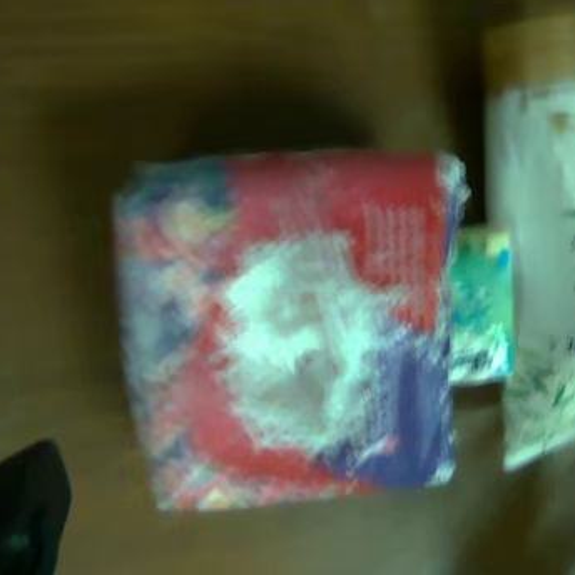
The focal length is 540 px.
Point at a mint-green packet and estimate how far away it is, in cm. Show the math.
Position in the image: (483, 290)
Endpoints: (481, 228), (481, 383)
Apparent span = 383 - 228 = 155 px
Actual span ≈ 7.5 cm
Distance from the camera = focal length · actual span / apparent span = 540 · 7.5 / 155 = 26.1 cm
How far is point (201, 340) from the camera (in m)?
0.197
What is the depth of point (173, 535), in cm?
26.9
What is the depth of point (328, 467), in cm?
21.6
